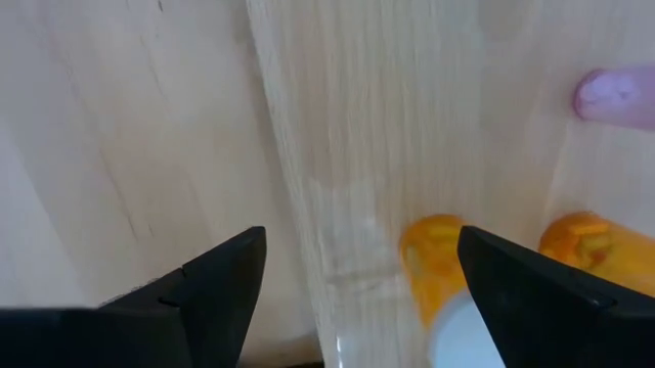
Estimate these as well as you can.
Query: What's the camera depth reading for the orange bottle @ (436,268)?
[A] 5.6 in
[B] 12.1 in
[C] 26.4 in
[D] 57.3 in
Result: [A] 5.6 in
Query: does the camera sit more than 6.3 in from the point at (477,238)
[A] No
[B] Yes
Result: [A] No
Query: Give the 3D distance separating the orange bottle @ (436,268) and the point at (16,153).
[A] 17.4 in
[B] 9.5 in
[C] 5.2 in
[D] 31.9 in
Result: [B] 9.5 in
